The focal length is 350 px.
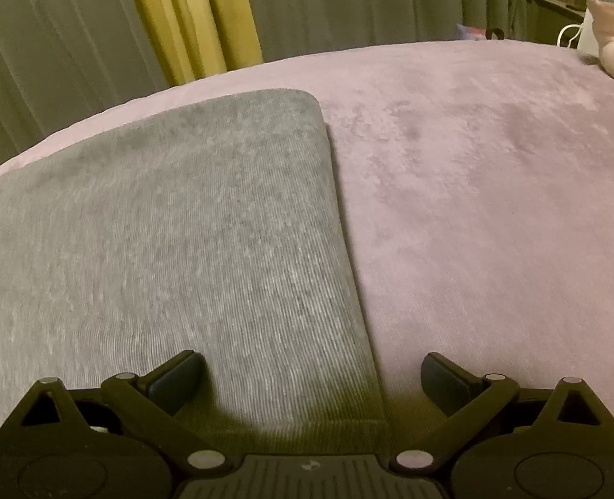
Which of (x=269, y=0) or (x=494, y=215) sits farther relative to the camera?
(x=269, y=0)

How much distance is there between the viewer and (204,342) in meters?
0.149

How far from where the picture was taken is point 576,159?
197 millimetres

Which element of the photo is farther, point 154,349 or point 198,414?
point 154,349

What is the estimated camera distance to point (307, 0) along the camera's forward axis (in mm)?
932

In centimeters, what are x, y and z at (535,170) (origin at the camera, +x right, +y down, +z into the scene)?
(15.0, -5.5, 19.4)

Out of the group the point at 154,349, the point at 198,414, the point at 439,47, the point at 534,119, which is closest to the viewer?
the point at 198,414

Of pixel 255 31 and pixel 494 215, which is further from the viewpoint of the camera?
pixel 255 31

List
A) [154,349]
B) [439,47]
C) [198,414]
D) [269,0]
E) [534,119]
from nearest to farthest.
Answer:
[198,414] → [154,349] → [534,119] → [439,47] → [269,0]

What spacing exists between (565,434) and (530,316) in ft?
0.318

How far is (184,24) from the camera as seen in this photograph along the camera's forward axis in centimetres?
90.7

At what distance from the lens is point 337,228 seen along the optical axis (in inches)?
7.15

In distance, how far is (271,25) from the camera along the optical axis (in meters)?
0.983

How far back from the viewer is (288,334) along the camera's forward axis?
14.6cm

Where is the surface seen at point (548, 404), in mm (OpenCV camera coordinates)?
(58, 36, 64)

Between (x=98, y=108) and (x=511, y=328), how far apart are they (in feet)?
4.366

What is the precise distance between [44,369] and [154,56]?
111.6cm

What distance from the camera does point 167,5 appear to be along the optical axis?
826 millimetres

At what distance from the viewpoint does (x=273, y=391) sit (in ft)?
0.430

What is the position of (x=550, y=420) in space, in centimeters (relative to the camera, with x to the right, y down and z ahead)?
(5.4, 3.7, 5.7)

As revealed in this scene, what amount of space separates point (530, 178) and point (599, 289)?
8.7cm

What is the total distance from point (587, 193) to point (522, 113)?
0.101 metres

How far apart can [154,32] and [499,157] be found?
114.0 centimetres
